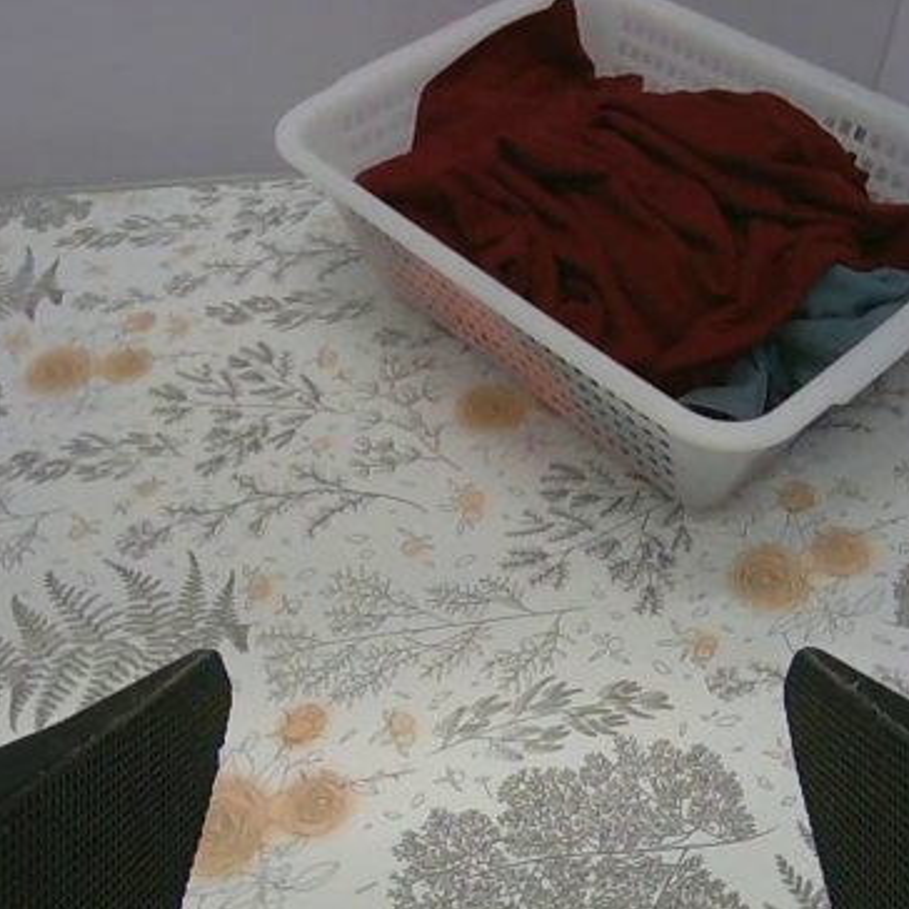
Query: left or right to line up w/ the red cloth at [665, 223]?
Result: right
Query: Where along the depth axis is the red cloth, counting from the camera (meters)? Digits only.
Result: 0.476
